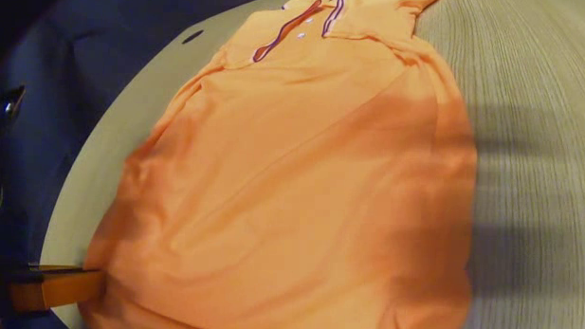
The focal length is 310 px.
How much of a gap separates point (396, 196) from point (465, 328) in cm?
8.3

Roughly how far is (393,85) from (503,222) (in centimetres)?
13.1

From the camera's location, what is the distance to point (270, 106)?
24.2 centimetres

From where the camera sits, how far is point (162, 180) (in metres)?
0.250

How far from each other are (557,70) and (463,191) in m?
0.161

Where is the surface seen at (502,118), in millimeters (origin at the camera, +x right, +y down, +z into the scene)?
(127, -42, 159)

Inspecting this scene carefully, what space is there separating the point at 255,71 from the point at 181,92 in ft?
0.308

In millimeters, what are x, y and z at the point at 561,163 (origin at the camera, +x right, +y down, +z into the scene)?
(146, -12, 123)

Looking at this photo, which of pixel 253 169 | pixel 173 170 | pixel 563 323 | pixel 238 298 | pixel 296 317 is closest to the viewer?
pixel 563 323

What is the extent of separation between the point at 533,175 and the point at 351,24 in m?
0.245

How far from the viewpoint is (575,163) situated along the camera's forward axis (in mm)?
118

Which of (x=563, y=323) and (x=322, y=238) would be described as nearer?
(x=563, y=323)

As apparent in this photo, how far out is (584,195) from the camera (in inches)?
4.15

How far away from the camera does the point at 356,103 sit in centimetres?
20.4

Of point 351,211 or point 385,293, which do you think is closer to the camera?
point 385,293

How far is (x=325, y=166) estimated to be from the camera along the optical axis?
7.18 inches

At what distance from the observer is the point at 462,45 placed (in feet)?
0.732

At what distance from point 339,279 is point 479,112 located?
0.146 metres

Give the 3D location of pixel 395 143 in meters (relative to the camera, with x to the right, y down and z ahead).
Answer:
(0.059, -0.015, 0.170)

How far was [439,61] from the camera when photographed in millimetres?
202

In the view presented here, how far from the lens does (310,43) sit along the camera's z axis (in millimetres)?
293

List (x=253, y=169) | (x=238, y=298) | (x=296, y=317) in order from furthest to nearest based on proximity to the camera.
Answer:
(x=253, y=169) > (x=238, y=298) > (x=296, y=317)

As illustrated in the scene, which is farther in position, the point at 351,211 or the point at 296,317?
the point at 351,211
